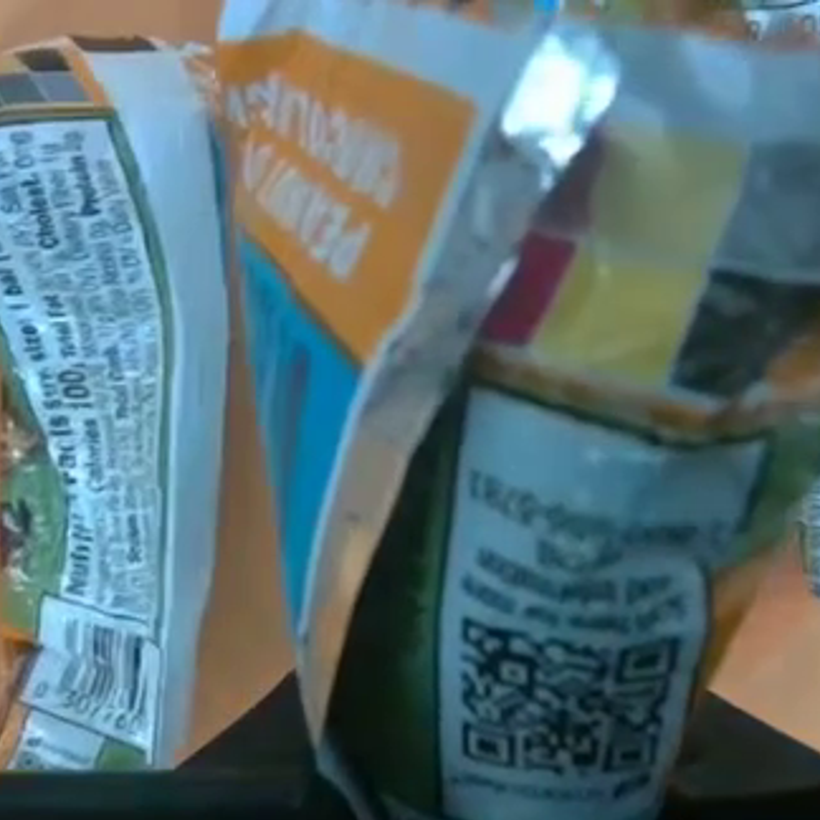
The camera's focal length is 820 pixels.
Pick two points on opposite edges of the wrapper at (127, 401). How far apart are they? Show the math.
Actual size ≈ 2.9 cm
Edge pixels: (4, 412), (224, 393)
Apparent size = √((224 - 4)² + (412 - 393)²) = 221 px
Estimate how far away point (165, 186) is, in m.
0.098
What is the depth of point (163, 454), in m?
0.109
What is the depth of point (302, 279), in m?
0.061
